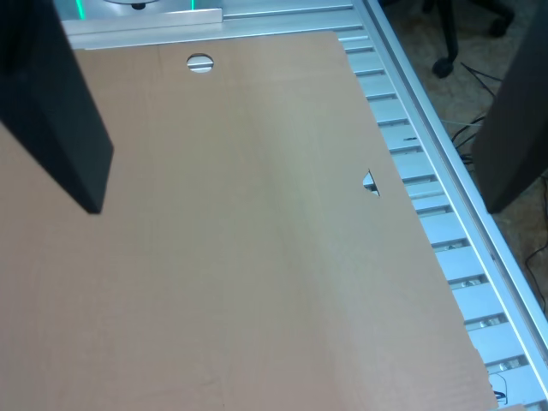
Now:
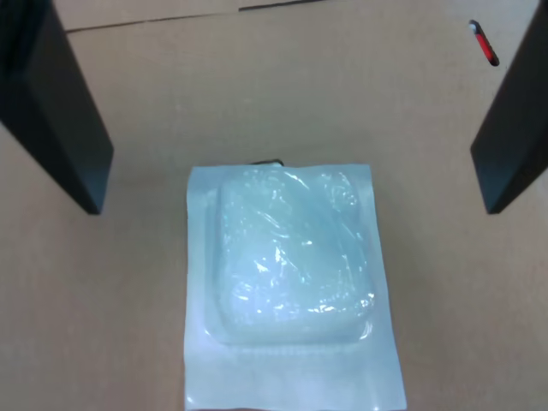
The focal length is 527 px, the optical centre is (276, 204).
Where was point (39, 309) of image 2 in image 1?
out of view
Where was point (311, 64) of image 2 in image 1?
out of view
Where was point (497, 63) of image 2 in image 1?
out of view
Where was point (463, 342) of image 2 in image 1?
out of view
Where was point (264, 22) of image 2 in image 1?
out of view
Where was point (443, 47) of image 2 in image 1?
out of view
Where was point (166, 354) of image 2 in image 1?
out of view
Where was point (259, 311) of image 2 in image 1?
out of view
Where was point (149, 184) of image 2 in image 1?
out of view
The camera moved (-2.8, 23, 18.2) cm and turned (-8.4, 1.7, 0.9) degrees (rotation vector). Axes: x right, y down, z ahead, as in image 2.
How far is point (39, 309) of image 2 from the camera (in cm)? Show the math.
In image 1: out of view, so can't triangulate
Estimated depth ~ 17.4 cm
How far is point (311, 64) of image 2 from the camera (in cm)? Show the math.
In image 1: out of view, so can't triangulate
Estimated depth ~ 23.0 cm
